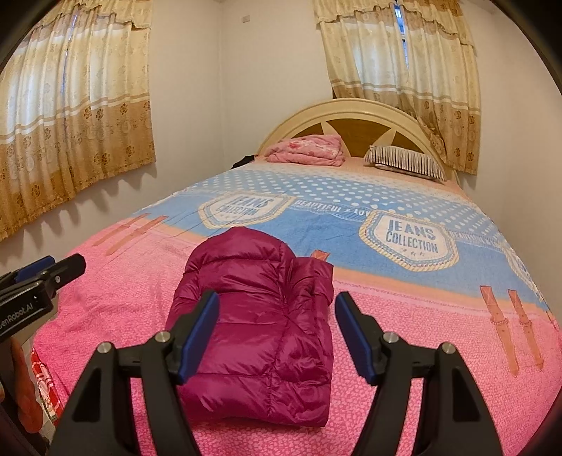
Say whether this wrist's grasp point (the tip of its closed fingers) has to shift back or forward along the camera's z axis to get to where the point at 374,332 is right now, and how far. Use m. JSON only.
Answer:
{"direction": "back", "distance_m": 0.055}

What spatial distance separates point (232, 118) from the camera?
6.733ft

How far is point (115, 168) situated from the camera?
1165 mm

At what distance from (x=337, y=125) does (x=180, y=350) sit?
1.945 m

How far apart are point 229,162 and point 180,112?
0.853 metres

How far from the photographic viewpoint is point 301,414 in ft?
0.516

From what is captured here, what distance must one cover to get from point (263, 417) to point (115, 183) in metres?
1.711

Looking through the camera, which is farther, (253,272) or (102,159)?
(102,159)

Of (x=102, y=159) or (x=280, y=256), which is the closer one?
(x=280, y=256)

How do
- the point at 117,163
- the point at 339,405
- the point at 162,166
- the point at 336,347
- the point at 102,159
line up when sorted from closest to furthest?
1. the point at 339,405
2. the point at 336,347
3. the point at 102,159
4. the point at 117,163
5. the point at 162,166

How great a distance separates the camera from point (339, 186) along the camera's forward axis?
3.146 ft

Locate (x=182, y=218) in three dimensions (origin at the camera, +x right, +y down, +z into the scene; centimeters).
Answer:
(-32.1, -7.3, 69.9)

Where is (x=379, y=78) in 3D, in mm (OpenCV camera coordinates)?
(874, -1351, 1260)

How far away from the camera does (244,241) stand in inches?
13.18

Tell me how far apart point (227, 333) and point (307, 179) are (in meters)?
0.971

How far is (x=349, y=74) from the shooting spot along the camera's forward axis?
4.472 feet

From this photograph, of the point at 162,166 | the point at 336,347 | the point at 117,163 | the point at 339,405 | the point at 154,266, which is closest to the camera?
the point at 339,405

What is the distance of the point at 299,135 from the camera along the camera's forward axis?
1811mm

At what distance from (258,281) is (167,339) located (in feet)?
0.744

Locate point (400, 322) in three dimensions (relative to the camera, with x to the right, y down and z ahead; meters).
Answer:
(0.215, 0.143, 0.305)

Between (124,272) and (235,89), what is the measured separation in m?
2.219

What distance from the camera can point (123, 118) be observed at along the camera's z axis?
107.6 cm

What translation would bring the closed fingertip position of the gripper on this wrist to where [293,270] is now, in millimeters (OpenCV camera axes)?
(26, 9, 188)

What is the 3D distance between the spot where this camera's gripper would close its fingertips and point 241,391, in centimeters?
11.2

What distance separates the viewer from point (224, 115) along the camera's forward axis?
2076 mm

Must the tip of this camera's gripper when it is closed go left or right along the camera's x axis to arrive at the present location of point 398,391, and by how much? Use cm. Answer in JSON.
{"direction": "right", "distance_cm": 3.6}
